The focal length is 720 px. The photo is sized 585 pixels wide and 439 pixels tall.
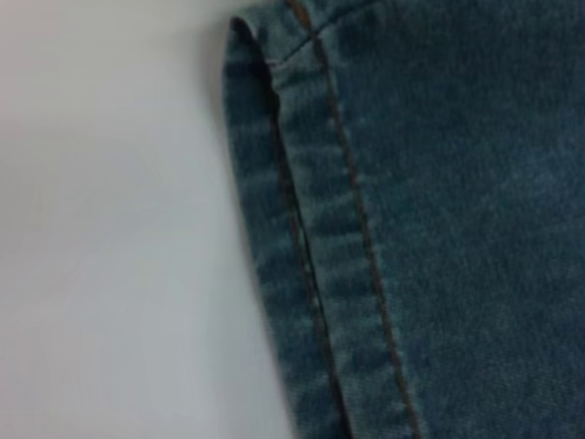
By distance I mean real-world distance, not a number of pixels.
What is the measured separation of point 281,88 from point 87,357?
93 mm

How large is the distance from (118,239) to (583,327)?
0.133 metres

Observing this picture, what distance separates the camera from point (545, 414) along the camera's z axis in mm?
196

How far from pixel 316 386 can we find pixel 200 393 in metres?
0.032

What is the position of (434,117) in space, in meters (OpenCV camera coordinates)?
(0.040, -0.029, 0.205)

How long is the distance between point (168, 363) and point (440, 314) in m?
0.077

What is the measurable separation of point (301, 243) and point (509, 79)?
73 mm

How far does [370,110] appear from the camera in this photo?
20.4cm

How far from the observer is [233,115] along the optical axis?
8.29 inches

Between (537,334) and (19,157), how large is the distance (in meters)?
0.156

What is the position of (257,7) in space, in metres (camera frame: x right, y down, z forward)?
(-0.010, -0.058, 0.199)

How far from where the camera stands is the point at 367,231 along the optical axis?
0.669 feet

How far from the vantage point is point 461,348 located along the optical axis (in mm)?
198

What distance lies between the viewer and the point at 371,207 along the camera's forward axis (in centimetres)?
20.4

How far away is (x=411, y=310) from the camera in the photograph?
20.0 cm

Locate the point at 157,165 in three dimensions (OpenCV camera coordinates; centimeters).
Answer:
(-4.0, -1.6, 21.1)

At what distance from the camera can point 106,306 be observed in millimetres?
202

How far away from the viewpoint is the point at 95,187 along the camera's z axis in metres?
0.209
